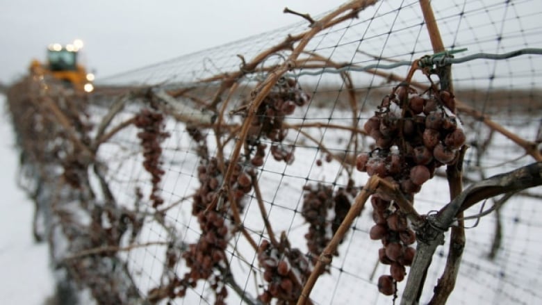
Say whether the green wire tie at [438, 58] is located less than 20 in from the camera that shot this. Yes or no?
Yes.
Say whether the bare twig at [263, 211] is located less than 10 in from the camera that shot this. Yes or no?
No.
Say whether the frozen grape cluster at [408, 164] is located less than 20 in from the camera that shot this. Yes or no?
Yes.
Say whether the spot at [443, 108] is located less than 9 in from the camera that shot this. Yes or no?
No.
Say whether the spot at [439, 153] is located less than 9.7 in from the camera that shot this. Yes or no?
No.
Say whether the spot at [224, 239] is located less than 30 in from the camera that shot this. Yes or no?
Yes.
